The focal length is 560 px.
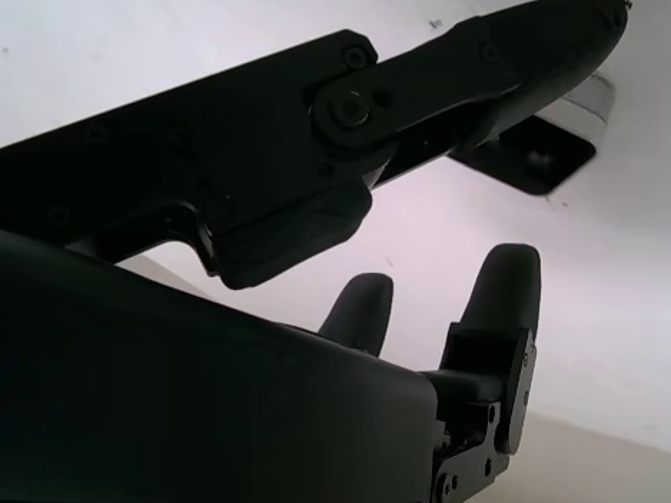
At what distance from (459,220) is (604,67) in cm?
13.4

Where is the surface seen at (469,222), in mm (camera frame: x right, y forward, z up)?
(68, 280, 15)

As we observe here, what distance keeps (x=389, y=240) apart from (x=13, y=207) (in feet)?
0.92

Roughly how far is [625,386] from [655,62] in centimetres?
33.6

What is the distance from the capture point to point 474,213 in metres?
0.27

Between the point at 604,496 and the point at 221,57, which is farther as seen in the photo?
the point at 604,496

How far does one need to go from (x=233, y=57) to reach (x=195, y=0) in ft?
0.09

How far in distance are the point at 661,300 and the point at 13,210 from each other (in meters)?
0.28

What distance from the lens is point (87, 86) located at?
31.9cm

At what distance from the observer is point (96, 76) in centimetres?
30.4

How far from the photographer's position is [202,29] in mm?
227

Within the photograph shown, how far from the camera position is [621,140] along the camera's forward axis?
17.8 centimetres

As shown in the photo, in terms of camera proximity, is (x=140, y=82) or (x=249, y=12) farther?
(x=140, y=82)

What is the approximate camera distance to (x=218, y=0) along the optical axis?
207 mm

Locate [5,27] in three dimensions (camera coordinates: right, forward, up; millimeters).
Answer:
(-168, 302, 115)

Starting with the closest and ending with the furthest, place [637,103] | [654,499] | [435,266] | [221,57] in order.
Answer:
[637,103] → [221,57] → [435,266] → [654,499]

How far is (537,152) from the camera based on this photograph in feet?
0.54

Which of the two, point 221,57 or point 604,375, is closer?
point 221,57

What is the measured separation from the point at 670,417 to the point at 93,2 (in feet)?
1.61

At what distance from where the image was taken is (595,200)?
0.22 meters

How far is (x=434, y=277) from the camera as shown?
0.37 m

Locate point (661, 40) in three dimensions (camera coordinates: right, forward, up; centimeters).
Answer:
(8.6, 13.8, 5.6)

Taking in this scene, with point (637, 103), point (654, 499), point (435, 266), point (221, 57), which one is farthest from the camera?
point (654, 499)
